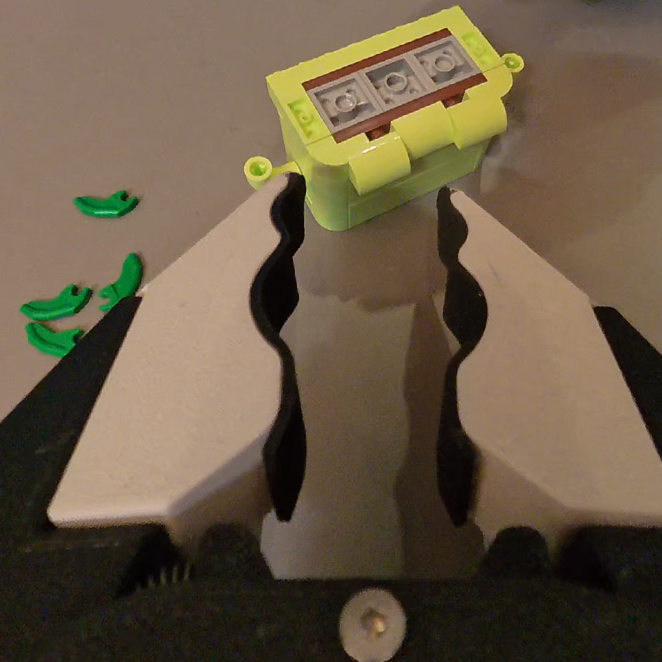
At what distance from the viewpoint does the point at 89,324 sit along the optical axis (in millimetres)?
175

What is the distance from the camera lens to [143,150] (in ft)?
0.629

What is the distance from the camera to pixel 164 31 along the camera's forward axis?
0.674ft

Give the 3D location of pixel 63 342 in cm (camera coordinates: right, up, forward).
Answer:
(-7.5, 0.0, 17.2)

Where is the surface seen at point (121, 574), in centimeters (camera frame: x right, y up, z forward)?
(-2.1, -2.3, 6.4)

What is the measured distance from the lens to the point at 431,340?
0.170 meters

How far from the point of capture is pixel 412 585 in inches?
2.27

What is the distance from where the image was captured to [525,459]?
0.231ft

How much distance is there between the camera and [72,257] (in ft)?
0.597

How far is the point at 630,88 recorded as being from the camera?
0.192m

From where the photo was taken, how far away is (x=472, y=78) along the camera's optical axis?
0.486 ft
